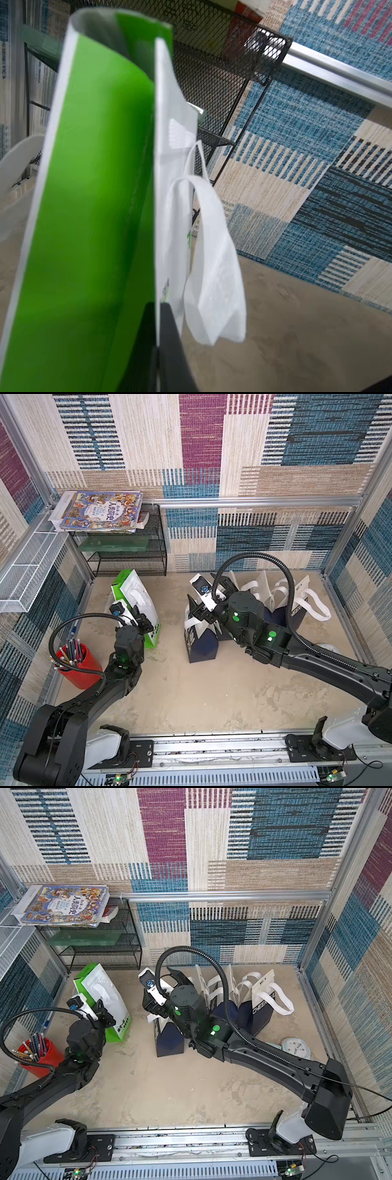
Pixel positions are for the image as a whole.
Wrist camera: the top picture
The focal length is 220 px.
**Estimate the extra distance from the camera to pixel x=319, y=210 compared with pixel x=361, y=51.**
Seen from the camera, pixel x=319, y=210 lies further off than pixel x=361, y=51 by about 140 mm.

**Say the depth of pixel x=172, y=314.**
The picture puts pixel x=172, y=314 at a depth of 86 mm.

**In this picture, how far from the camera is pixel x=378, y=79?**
Pixel x=378, y=79 sits 393 mm from the camera.

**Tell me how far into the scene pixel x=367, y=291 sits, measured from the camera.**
The estimated depth of pixel x=367, y=291 from the camera is 636 mm.

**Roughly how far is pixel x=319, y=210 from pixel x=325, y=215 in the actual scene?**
The estimated distance from pixel x=325, y=215 to pixel x=319, y=210 is 22 mm.

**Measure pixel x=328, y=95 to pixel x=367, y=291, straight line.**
The distance from pixel x=328, y=95 to pixel x=367, y=291 is 480 mm.

